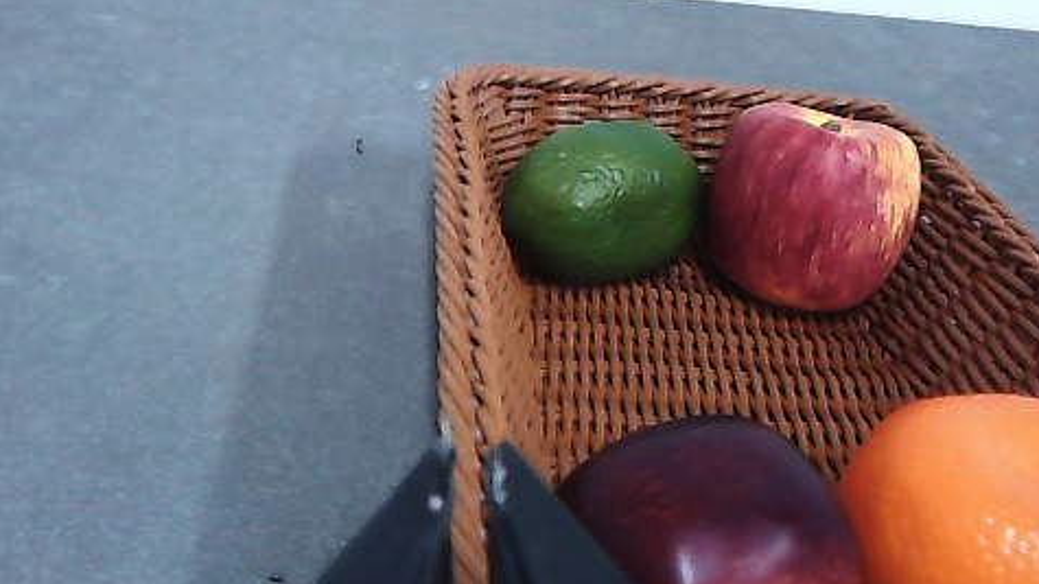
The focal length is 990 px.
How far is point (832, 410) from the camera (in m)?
0.321
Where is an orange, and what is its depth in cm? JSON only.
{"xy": [1000, 510], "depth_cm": 20.8}
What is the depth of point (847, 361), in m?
0.344
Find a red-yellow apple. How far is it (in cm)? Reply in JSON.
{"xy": [814, 189], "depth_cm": 32.9}
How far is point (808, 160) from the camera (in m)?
0.331
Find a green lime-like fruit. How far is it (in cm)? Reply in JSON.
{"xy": [600, 200], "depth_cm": 33.5}
